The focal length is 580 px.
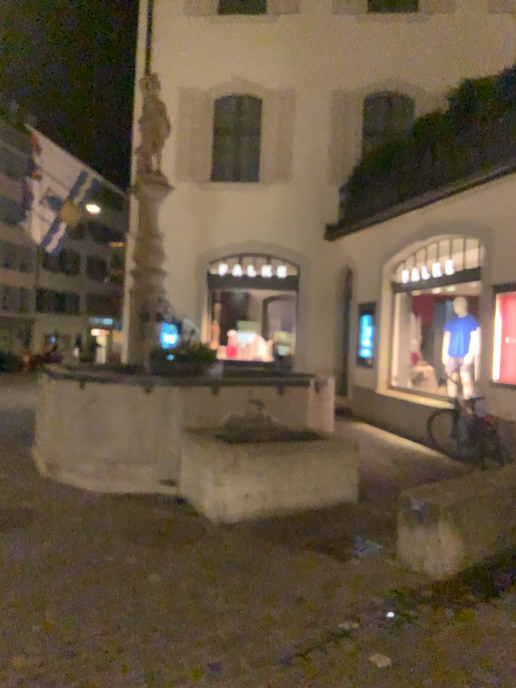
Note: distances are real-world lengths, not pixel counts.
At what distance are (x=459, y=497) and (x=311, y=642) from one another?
5.06ft

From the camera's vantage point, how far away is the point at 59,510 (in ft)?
15.3

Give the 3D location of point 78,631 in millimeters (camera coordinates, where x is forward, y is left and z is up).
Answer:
(3029, 932, -1536)

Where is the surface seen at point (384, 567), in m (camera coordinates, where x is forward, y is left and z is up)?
(3.89, -0.85, -1.54)

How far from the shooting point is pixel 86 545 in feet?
13.5

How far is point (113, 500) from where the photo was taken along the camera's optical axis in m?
4.93

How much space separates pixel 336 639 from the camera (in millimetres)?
2984

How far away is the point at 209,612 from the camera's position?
3.24 metres

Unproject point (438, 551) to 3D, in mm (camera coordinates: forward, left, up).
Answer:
(3758, -1170, -1385)

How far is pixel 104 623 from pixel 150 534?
3.97ft

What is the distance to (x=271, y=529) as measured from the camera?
4.55m

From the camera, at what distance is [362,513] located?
490cm

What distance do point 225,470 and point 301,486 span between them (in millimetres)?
688

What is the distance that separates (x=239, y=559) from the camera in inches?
157

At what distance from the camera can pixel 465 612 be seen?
330cm
